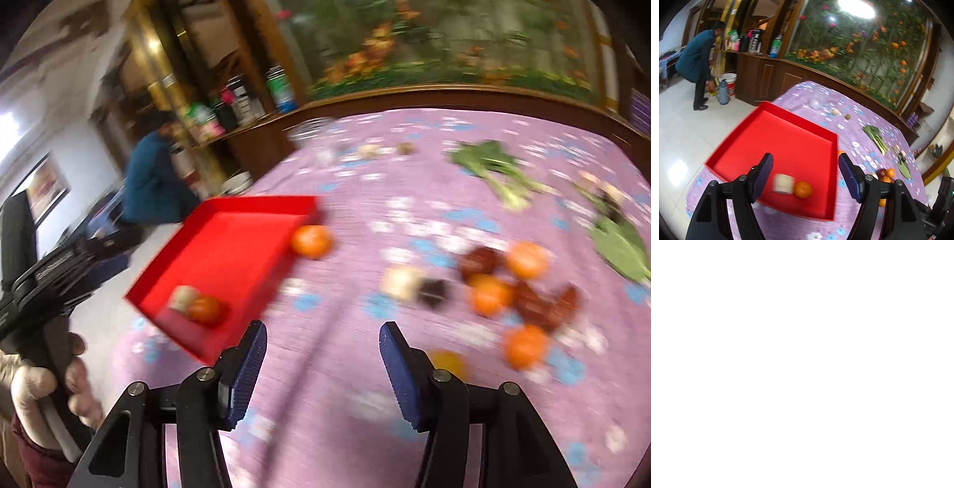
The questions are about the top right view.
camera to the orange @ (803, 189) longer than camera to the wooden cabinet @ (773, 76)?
no
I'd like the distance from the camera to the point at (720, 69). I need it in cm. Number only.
134.9
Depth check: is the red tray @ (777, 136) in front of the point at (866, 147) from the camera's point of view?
yes
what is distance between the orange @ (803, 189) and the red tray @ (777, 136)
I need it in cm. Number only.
14.4
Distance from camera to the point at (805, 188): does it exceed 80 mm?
yes
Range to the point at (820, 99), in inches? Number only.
21.7
